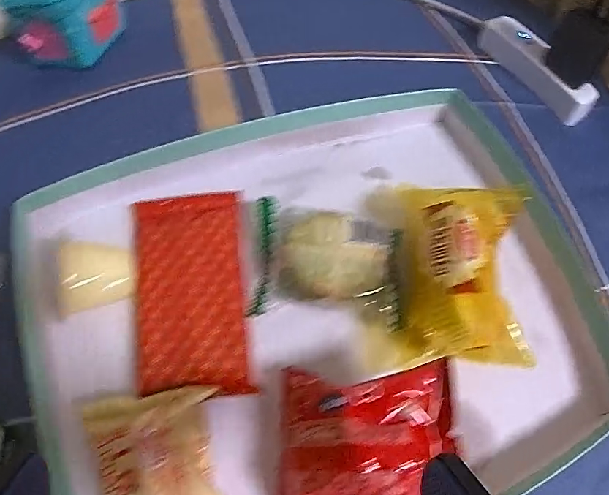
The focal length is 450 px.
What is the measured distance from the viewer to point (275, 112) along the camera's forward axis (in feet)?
0.97

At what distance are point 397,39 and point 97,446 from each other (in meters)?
0.38

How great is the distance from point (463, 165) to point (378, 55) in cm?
12.2

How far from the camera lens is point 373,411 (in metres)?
0.17

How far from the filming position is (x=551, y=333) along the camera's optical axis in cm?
23.7

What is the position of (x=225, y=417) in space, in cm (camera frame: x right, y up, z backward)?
(-3.6, -8.0, -19.7)

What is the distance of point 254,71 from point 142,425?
0.26 meters

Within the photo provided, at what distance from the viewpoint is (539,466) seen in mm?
190

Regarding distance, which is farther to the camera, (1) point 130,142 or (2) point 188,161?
(1) point 130,142

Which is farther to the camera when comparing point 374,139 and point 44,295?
point 374,139

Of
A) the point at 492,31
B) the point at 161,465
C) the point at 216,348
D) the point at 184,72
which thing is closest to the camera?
the point at 161,465

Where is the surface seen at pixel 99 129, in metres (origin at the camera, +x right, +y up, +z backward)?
(-0.138, 0.086, -0.282)

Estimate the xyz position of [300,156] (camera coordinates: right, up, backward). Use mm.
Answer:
(-2, 57, -280)

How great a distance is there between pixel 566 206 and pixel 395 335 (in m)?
0.18

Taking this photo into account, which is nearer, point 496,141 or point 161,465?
point 161,465

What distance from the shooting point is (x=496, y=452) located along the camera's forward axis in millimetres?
201

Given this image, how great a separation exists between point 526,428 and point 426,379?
0.09 meters

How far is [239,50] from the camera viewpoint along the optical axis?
1.089 ft

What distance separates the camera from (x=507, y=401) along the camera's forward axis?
0.21 m

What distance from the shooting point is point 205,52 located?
330 mm

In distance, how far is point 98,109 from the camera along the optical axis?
292mm

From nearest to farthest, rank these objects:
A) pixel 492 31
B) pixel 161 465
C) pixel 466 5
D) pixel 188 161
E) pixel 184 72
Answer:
1. pixel 161 465
2. pixel 188 161
3. pixel 184 72
4. pixel 492 31
5. pixel 466 5

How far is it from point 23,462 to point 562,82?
0.43 m
